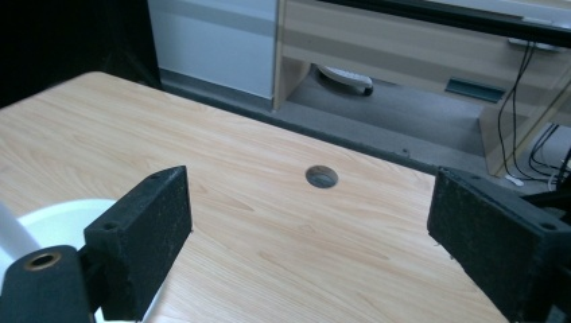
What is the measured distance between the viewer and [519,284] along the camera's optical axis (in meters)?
0.065

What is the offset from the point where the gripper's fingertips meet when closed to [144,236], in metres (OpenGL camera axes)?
(-0.042, -0.011, 0.043)

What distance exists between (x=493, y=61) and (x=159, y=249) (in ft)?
4.566

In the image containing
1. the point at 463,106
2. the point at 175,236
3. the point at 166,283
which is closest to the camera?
the point at 175,236

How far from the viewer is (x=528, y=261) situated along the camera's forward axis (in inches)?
2.45

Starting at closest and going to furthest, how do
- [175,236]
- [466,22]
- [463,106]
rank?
1. [175,236]
2. [466,22]
3. [463,106]

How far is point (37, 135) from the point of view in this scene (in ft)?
1.507

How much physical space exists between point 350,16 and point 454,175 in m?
1.298

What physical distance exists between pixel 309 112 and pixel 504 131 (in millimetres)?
919

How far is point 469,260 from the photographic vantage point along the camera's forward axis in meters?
0.080

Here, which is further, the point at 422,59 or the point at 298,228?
the point at 422,59

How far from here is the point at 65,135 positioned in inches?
18.31

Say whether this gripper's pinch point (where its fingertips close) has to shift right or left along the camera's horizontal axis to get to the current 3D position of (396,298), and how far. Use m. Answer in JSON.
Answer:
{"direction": "right", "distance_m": 0.111}

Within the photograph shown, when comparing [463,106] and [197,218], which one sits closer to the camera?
[197,218]

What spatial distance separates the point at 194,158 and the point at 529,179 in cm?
157.9

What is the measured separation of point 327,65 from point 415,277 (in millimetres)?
1200

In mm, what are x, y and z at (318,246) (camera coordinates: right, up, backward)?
(40, -103, -352)

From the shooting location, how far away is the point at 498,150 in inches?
54.16

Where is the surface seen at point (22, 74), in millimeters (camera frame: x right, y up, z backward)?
(-1211, 399, -1341)

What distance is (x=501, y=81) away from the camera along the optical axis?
114.3 cm

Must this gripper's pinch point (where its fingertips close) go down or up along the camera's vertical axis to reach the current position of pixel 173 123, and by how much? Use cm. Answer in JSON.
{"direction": "up", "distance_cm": 7.4}

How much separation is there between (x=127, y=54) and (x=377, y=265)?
1.502 metres

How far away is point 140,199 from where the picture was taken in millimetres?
74

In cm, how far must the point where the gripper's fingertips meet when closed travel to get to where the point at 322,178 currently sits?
33.3

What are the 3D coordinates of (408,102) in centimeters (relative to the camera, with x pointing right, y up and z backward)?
(77.7, 36.6, -183.4)

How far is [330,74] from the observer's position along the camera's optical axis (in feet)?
5.867
